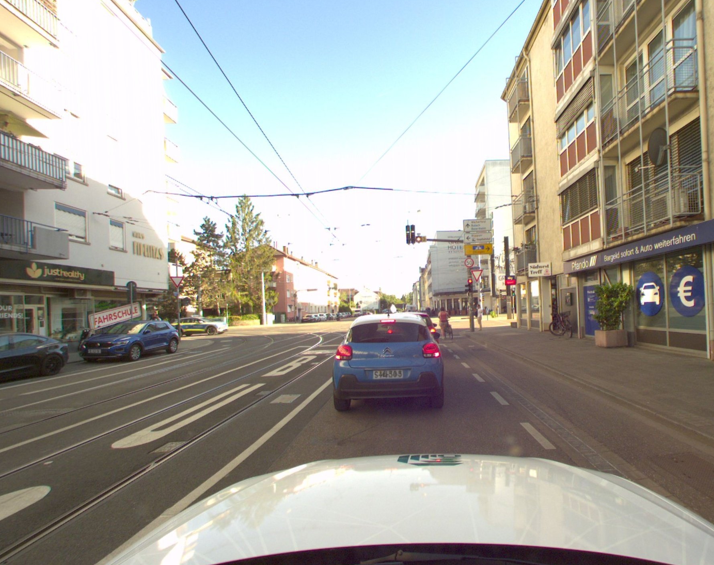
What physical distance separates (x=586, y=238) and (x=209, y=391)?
11.6 meters

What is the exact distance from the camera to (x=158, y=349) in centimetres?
1820

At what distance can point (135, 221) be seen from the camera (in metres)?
24.3

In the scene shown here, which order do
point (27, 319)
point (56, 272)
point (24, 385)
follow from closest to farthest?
point (24, 385), point (56, 272), point (27, 319)

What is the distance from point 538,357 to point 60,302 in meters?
22.3

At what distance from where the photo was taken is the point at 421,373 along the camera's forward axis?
5.51 meters

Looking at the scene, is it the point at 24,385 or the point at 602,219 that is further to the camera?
the point at 24,385

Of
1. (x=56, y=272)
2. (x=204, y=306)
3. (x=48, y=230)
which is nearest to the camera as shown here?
(x=48, y=230)

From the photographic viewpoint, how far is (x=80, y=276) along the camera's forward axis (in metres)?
20.3

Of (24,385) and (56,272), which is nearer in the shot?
(24,385)

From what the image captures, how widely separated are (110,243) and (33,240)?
19.5 ft

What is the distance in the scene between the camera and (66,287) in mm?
19671

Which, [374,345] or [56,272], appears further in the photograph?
[56,272]

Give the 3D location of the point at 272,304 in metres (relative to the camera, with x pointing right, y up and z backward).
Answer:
(-12.56, -3.60, -64.47)

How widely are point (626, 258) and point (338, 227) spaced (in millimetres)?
12610

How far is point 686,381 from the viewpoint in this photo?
5505 mm

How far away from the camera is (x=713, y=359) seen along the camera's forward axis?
691cm

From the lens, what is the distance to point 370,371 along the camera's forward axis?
5483 millimetres

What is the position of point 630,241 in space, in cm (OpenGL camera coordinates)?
(746, 111, -953)

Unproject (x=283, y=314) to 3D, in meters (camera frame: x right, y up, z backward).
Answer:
(-11.87, -5.71, -70.45)

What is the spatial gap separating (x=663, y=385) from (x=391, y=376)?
444 cm

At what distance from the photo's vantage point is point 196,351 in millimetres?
19047

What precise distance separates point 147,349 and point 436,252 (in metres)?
60.9
